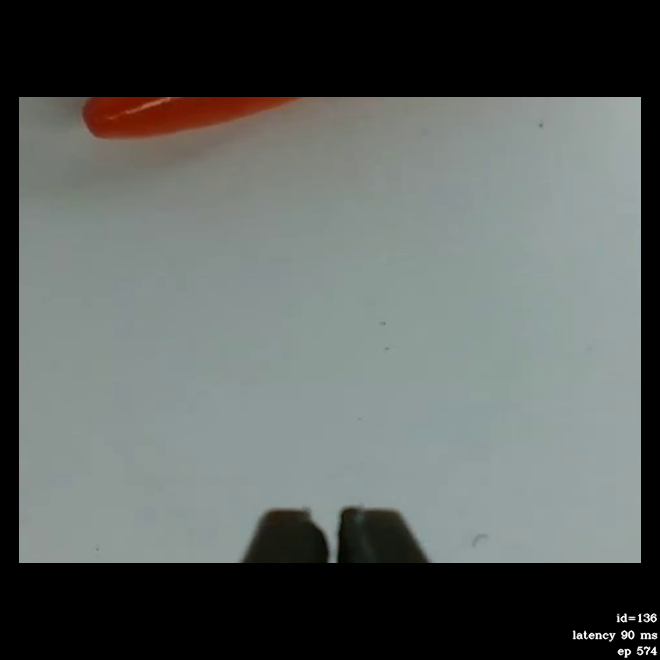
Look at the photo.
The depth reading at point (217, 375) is 273 mm.
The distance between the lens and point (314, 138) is 288 mm.
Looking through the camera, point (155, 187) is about 273 mm away.
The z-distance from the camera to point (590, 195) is 311 mm.
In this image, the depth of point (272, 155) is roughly 284 mm.
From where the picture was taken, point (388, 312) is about 289 mm away.
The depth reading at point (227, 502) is 270 mm.
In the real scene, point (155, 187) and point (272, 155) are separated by 30 mm, point to point.
